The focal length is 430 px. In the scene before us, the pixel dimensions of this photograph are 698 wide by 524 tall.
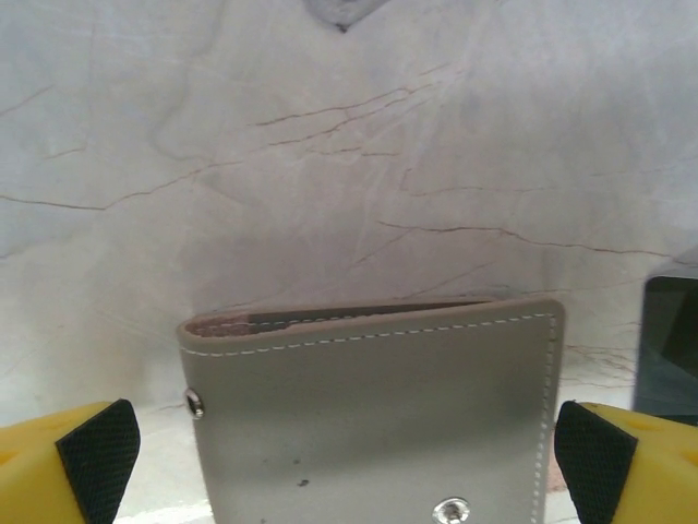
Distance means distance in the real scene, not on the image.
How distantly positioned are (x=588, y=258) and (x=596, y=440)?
4.1 centimetres

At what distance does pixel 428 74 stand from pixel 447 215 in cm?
2.9

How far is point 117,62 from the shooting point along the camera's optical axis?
0.079m

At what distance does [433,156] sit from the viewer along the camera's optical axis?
88 millimetres

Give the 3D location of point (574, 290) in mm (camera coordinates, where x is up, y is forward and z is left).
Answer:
(-7, 101, -55)

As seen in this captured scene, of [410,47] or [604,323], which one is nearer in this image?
[410,47]

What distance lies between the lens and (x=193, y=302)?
95 mm

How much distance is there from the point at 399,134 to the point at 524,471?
0.274 ft

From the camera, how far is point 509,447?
9.9 cm

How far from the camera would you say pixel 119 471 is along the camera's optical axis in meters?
0.086

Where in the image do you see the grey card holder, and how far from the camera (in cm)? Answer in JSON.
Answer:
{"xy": [371, 415], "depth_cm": 9.4}

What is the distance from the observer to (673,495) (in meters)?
0.061

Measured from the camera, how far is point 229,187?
0.088 metres

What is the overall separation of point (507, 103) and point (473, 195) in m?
0.020

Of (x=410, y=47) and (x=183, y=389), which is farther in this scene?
(x=183, y=389)

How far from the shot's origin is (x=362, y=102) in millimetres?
84

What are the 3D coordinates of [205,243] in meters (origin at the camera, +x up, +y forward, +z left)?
(0.004, 0.091, 0.029)
